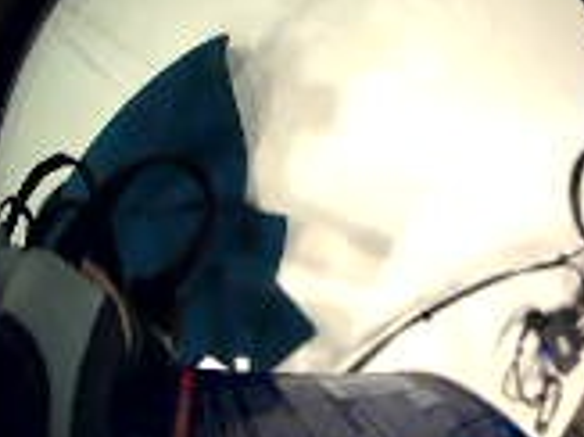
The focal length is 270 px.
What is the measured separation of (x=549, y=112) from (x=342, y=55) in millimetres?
259

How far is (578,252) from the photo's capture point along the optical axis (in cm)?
20.8

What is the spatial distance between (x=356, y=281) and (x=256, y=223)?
104 millimetres

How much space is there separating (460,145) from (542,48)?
0.209 metres

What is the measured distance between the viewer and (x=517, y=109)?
0.219 metres

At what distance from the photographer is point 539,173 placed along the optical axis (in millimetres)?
217

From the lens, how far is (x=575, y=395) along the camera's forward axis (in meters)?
0.218

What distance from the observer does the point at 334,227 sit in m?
0.246

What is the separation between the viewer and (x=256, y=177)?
252 millimetres

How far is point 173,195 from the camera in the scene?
0.250 m

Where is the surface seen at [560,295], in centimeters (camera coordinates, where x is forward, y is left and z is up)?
(21.7, -32.7, -10.2)

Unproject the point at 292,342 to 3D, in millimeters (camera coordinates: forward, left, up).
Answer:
(252, 6, -115)

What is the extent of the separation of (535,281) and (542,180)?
0.126m

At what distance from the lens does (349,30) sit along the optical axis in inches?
9.44

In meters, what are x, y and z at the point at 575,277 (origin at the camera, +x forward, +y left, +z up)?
(0.212, -0.353, -0.079)

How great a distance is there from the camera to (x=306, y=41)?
9.60 inches

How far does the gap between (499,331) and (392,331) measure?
0.452 feet

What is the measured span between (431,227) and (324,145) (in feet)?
0.421
